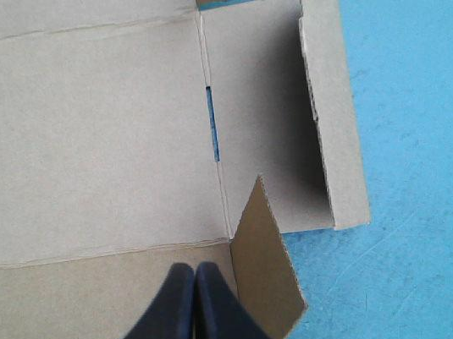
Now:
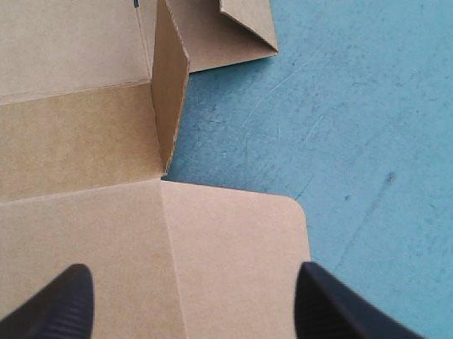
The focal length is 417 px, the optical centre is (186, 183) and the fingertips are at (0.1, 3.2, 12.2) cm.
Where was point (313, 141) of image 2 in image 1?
[405, 316]
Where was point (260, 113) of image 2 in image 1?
[347, 281]
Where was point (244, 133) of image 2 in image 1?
[329, 303]
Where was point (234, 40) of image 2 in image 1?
[322, 205]
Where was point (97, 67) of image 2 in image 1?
[174, 222]
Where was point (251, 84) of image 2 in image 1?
[338, 248]
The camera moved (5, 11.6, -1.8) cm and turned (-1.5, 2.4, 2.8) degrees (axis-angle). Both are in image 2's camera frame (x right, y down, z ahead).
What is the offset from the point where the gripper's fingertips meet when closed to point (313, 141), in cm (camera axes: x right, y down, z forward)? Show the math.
Same point in image 1: (405, 316)
Lens distortion: small
Without the rotation = (405, 316) rotated by (1.5, -2.4, -2.8) degrees = (387, 291)
Disparity in y = 291 - 141 = 150 px
Pixels from centre = 291 - 183 = 108 px
Depth = (focal length * move down - pixels from centre * move ahead) / disparity = (417 * 11.6 - 108 * (-1.8)) / 150 = (4837.2 - (-194.4)) / 150 = 5031.6 / 150 = 33.5 cm
Right of the camera = (x - centre x) * depth / focal length = (313 - 186) * 33.5 / 417 = 10.2 cm
Down from the camera = (y - centre y) * depth / focal length = (141 - 183) * 33.5 / 417 = -3.4 cm
Offset = (right, down, depth) - fingertips = (10.2, -3.4, 33.5) - (0.1, 3.2, 12.2) = (10.1, -6.6, 21.3) cm
Between the fingers? no
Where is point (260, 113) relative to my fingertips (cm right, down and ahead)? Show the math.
Same point in image 1: (347, 281)
Lens distortion: small
Without the rotation = (347, 281) rotated by (1.5, -2.4, -2.8) degrees = (331, 261)
Disparity in y = 261 - 113 = 148 px
Pixels from centre = 261 - 183 = 78 px
Depth = (focal length * move down - pixels from centre * move ahead) / disparity = (417 * 11.6 - 78 * (-1.8)) / 148 = (4837.2 - (-140.4)) / 148 = 4977.6 / 148 = 33.6 cm
Right of the camera = (x - centre x) * depth / focal length = (260 - 186) * 33.6 / 417 = 6.0 cm
Down from the camera = (y - centre y) * depth / focal length = (113 - 183) * 33.6 / 417 = -5.6 cm
Offset = (right, down, depth) - fingertips = (6.0, -5.6, 33.6) - (0.1, 3.2, 12.2) = (5.9, -8.8, 21.4) cm
Between the fingers? no
